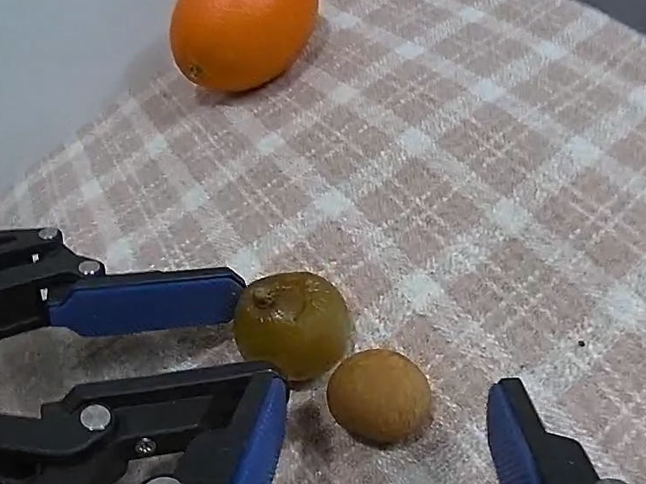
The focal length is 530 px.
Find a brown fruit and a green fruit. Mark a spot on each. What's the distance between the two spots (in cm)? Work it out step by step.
Brown fruit: pixel (378, 393), depth ≈ 13.1 cm
Green fruit: pixel (292, 322), depth ≈ 14.2 cm
Offset across the image ≈ 2.9 cm
Depth offset = 14.2 − 13.1 = 1.1 cm
Total distance = √(offset across the image² + depth offset²) = √(2.9² + 1.1²) = 3.1 cm
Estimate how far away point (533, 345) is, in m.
0.15
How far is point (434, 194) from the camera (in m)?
0.18
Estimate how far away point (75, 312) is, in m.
0.14
